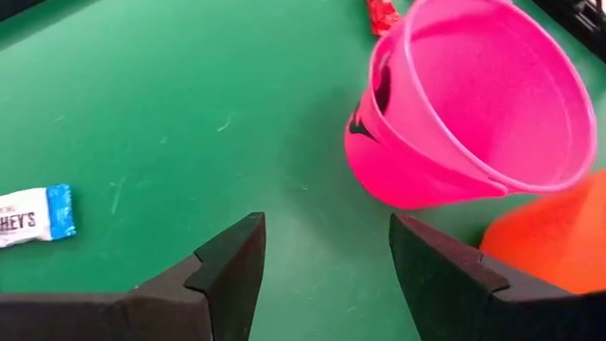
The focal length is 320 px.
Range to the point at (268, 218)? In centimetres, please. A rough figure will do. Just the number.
24

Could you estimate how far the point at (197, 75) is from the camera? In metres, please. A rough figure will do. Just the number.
0.26

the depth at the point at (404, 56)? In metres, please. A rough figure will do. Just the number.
0.18

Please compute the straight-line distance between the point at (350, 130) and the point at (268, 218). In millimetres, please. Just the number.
99

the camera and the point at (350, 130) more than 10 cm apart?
yes

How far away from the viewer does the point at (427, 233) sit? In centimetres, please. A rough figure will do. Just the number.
9

